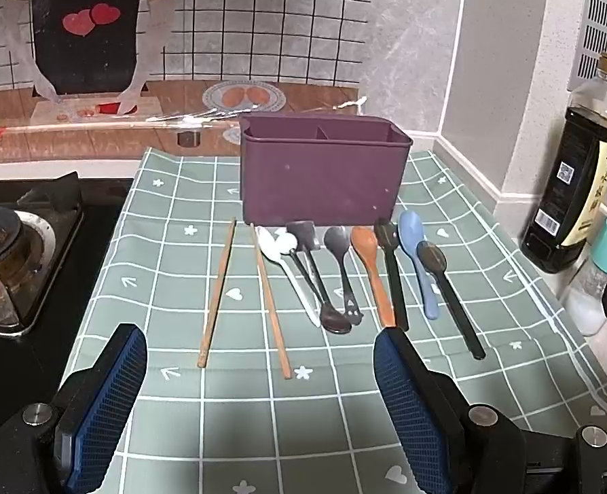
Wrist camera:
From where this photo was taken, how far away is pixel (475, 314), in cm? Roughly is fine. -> 38 centimetres
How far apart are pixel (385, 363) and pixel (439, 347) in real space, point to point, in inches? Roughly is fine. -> 10 inches
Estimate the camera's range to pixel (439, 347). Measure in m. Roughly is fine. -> 0.34 metres
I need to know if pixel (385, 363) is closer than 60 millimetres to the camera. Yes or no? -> no
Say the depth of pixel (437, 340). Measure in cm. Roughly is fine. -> 35 centimetres
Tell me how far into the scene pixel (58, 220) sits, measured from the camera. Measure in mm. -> 407 millimetres
